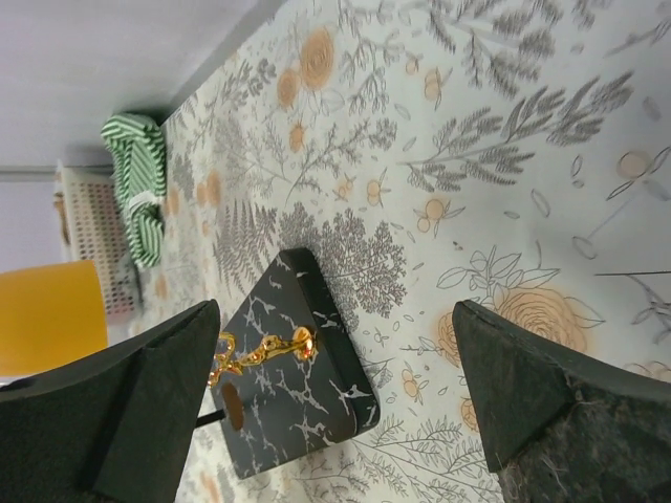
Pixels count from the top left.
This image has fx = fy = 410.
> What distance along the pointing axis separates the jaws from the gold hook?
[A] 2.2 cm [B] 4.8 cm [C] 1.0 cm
[B]
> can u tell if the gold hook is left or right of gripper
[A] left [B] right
[A]
